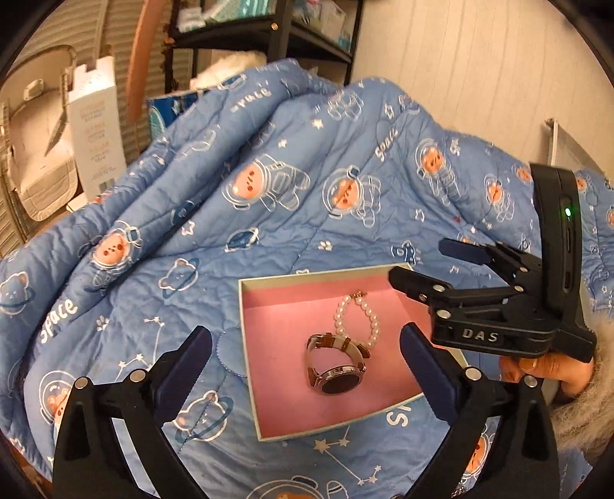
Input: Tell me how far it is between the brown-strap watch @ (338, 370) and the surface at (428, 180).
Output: About 37.4 cm
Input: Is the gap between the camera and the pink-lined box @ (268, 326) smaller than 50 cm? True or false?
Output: True
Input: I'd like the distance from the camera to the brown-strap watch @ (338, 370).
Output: About 17.8 cm
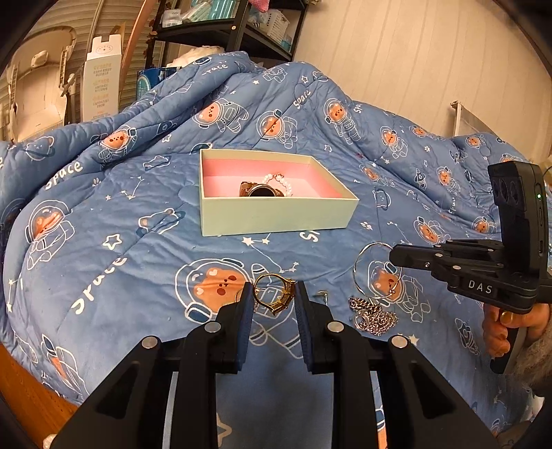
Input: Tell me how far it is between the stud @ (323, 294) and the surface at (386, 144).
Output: About 53.3 cm
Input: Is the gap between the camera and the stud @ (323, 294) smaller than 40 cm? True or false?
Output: True
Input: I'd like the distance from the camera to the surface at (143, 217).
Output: About 21.5 cm
